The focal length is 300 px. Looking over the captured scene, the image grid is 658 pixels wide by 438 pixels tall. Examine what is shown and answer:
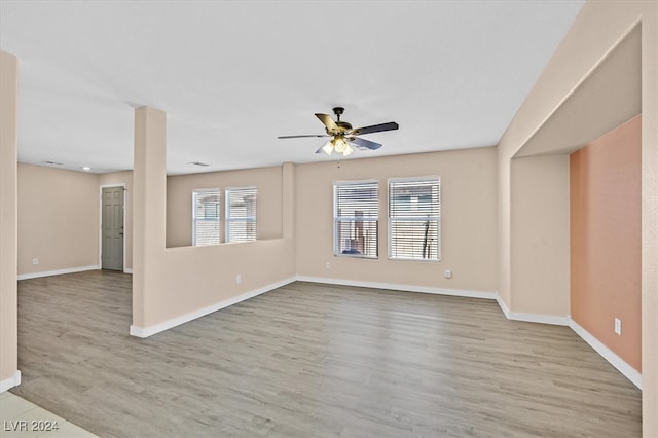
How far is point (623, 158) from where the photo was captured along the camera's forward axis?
2.58 metres

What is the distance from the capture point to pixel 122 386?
90.0 inches

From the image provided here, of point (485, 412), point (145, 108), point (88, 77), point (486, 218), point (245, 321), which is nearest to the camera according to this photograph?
point (485, 412)

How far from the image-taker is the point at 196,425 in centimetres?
186

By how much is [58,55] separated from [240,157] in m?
3.51

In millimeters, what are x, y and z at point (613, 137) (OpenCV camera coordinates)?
(2608, -750, 2729)

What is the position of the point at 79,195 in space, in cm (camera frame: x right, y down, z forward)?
(-603, -56, 719)

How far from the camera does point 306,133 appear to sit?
4109 millimetres

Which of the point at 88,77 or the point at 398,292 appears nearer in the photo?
the point at 88,77

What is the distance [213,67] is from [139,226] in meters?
1.94

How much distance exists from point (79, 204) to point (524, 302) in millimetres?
9278

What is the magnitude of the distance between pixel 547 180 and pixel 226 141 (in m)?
4.40

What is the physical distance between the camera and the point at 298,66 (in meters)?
2.29

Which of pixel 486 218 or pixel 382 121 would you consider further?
pixel 486 218

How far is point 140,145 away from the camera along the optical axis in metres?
3.23

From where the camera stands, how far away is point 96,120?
11.8 feet

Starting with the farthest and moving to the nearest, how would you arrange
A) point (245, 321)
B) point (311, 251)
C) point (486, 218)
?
point (311, 251) → point (486, 218) → point (245, 321)

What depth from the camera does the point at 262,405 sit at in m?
2.06

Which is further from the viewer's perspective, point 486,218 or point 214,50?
point 486,218

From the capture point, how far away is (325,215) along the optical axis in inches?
236

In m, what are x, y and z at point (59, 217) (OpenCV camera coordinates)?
(-6.16, -0.04, 6.79)

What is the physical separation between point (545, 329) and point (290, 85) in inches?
153

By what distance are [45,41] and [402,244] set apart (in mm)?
4975
